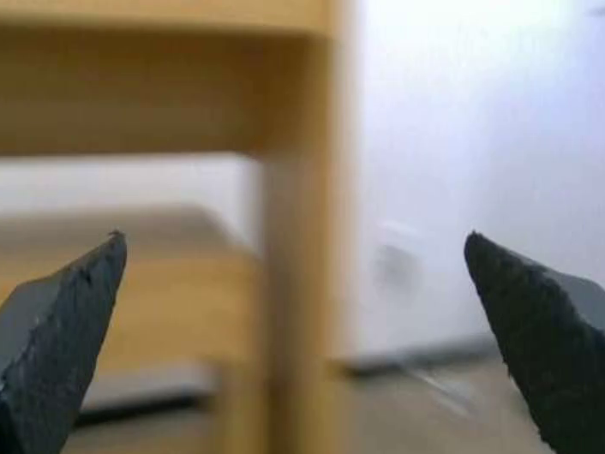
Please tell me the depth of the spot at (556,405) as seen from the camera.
About 0.10 m.
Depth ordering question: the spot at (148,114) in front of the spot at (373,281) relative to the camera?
Yes.
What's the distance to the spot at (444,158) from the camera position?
About 1.31 m.
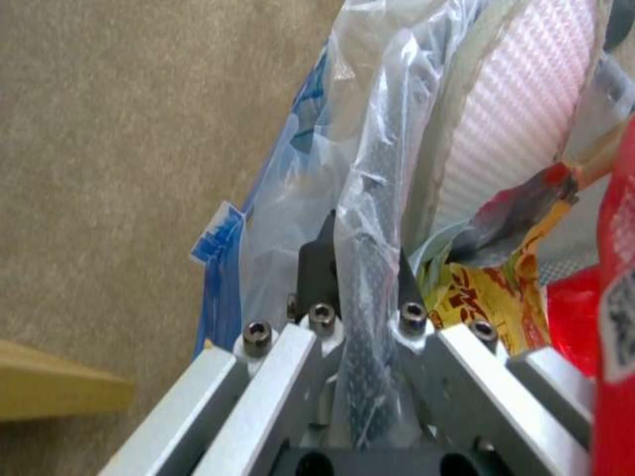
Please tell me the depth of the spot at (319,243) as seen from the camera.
About 0.12 m.
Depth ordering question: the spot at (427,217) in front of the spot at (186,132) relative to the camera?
Yes.
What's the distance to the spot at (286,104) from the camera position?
About 0.56 m.
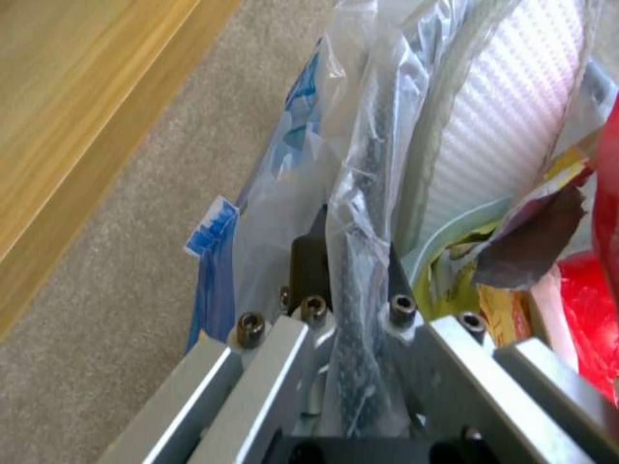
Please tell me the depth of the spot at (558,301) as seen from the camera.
About 0.15 m.
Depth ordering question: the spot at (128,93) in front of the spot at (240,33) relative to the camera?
Yes.
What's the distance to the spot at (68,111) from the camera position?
About 0.36 m.
